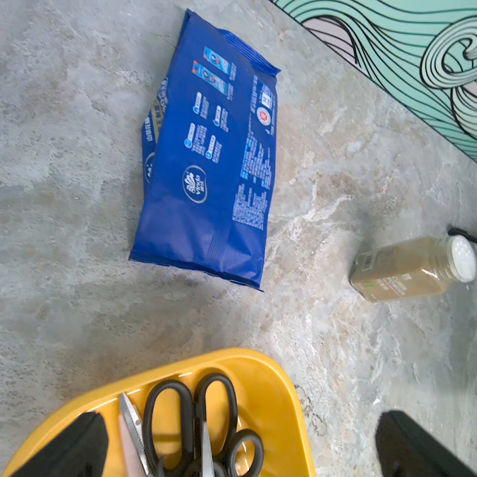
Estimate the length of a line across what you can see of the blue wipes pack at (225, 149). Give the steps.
Real span ≈ 11.8 cm
Edges: (141, 139), (275, 156)
Span in pixels = √((275 − 141)² + (156 − 139)²) = 135 px
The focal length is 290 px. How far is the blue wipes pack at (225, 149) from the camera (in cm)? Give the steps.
Distance from the camera = focal length × real span / span in pixels = 290 × 11.8 / 135 = 25.3 cm
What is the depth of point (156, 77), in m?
0.262
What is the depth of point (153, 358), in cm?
21.6
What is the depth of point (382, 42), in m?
0.425
